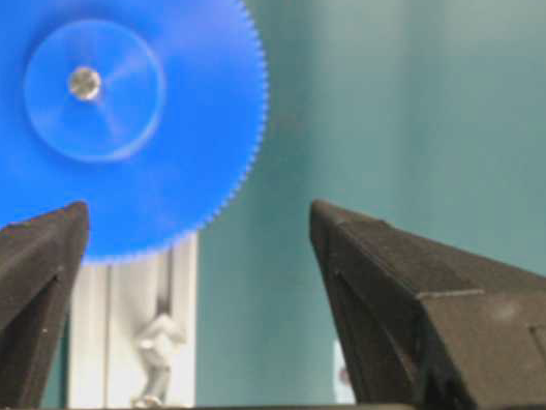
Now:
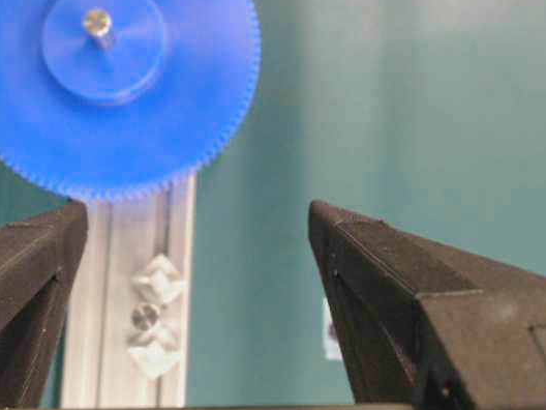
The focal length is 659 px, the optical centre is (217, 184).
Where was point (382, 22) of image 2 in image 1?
[403, 35]
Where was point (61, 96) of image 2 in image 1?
[48, 153]
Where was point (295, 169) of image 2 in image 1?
[306, 206]
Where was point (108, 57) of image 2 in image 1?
[98, 112]
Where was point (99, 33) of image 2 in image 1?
[88, 96]
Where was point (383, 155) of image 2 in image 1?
[401, 188]
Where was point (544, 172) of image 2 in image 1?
out of view
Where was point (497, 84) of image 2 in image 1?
[530, 104]
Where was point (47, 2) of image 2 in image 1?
[26, 43]
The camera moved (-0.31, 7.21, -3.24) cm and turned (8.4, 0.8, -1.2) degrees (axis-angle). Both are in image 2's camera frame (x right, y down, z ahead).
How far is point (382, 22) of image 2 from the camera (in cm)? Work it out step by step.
Same point in image 1: (403, 35)
Lens distortion: small
With the camera's turn undone = (403, 35) rotated by (-8.4, -0.8, 1.2) degrees = (391, 138)
Shift in y = 138 - 22 = 116 px
Pixels from centre = 138 - 184 = -46 px
Depth = (focal length · move down - pixels from centre · move ahead) / shift = (659 · 7.21 - (-46) · (-3.24)) / 116 = (4751.39 - 149.04) / 116 = 4602.35 / 116 = 39.7 cm
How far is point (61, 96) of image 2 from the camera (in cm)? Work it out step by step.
Same point in image 1: (48, 153)
Lens distortion: small
With the camera's turn undone = (48, 153) rotated by (-8.4, -0.8, 1.2) degrees = (37, 246)
Shift in y = 246 - 96 = 150 px
Pixels from centre = 246 - 184 = 62 px
Depth = (focal length · move down - pixels from centre · move ahead) / shift = (659 · 7.21 - 62 · (-3.24)) / 150 = (4751.39 - (-200.88)) / 150 = 4952.27 / 150 = 33.0 cm
